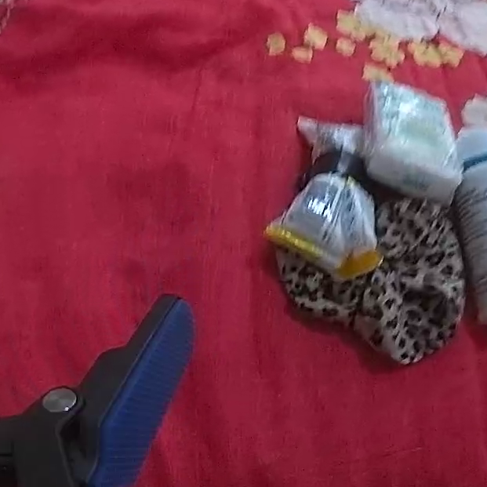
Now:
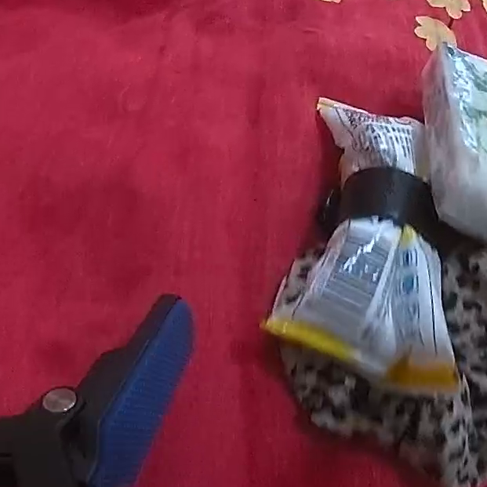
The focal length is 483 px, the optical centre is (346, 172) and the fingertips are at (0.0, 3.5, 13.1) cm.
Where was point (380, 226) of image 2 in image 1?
[332, 178]
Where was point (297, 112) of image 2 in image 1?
[284, 126]
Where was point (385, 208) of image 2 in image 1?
[336, 169]
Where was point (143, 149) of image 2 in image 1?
[188, 150]
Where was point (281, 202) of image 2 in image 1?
[275, 177]
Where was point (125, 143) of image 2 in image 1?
[176, 147]
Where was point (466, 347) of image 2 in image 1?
[396, 260]
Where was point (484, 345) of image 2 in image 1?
[408, 258]
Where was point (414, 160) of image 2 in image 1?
[354, 145]
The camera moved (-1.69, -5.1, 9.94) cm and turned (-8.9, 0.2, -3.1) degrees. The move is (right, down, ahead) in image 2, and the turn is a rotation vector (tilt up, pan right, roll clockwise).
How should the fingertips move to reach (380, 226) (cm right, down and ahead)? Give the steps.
Same point in image 1: (332, 178)
Lens distortion: small
Corrected for the turn = (332, 178) rotated by (8.9, -0.2, 3.1) degrees = (332, 102)
Disparity in y = 102 - 226 = -124 px
Pixels from centre = 102 - 172 = -70 px
Depth = (focal length · move down - pixels from centre · move ahead) / disparity = (483 · (-5.1) - (-70) · 9.94) / (-124) = (-2463.3 - (-695.8)) / (-124) = -1767.5 / (-124) = 14.3 cm
Right of the camera = (x - centre x) · depth / focal length = (380 - 346) · 14.3 / 483 = 1.0 cm
Down from the camera = (y - centre y) · depth / focal length = (226 - 172) · 14.3 / 483 = 1.6 cm
Offset = (right, down, depth) - fingertips = (1.0, 1.6, 14.3) - (0.0, 3.5, 13.1) = (1.0, -1.9, 1.2) cm
If I closed now, would that point be between the fingertips? no
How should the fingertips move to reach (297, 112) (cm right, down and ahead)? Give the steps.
Same point in image 1: (284, 126)
Lens distortion: small
Corrected for the turn = (284, 126) rotated by (8.9, -0.2, 3.1) degrees = (285, 45)
Disparity in y = 45 - 112 = -67 px
Pixels from centre = 45 - 172 = -127 px
Depth = (focal length · move down - pixels from centre · move ahead) / disparity = (483 · (-5.1) - (-127) · 9.94) / (-67) = (-2463.3 - (-1262.38)) / (-67) = -1200.92 / (-67) = 17.9 cm
Right of the camera = (x - centre x) · depth / focal length = (297 - 346) · 17.9 / 483 = -1.8 cm
Down from the camera = (y - centre y) · depth / focal length = (112 - 172) · 17.9 / 483 = -2.2 cm
Offset = (right, down, depth) - fingertips = (-1.8, -2.2, 17.9) - (0.0, 3.5, 13.1) = (-1.8, -5.7, 4.8) cm
If I closed now, would that point be between the fingertips? no
